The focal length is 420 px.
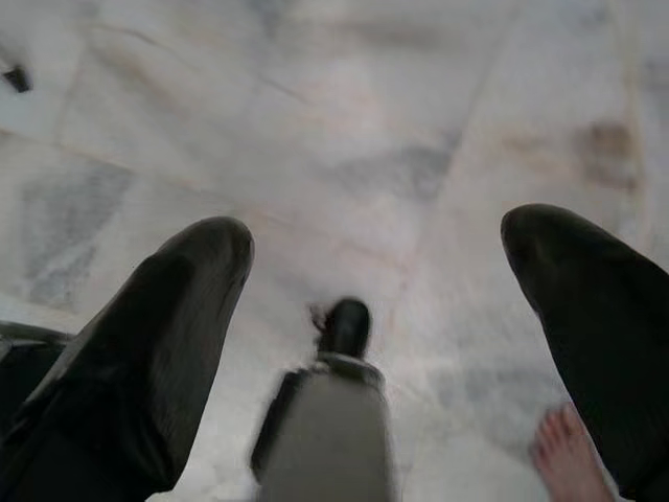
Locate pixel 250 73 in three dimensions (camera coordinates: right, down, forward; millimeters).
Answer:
(-128, -270, 640)

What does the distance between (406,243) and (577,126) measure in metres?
0.320

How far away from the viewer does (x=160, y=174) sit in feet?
2.135

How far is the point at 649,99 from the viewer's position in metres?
0.641

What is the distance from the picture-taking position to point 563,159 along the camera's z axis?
0.641 meters

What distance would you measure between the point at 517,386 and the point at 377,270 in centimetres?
27.8

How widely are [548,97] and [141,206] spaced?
25.63 inches

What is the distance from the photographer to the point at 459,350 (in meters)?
0.643

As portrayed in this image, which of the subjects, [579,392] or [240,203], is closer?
[579,392]

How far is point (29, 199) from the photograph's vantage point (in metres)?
0.659

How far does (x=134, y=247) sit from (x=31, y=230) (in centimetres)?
16.7

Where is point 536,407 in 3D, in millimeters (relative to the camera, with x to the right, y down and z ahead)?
(311, 241, 643)

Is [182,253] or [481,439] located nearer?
[182,253]

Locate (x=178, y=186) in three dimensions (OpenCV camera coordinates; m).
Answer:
(-0.242, -0.098, 0.651)

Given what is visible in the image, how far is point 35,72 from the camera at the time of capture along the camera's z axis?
2.132 feet

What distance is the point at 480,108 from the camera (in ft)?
2.100

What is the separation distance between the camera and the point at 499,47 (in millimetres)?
639

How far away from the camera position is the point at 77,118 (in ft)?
2.136

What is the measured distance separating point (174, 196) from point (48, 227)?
0.208m

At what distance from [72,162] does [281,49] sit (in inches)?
14.59

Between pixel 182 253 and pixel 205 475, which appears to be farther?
pixel 205 475
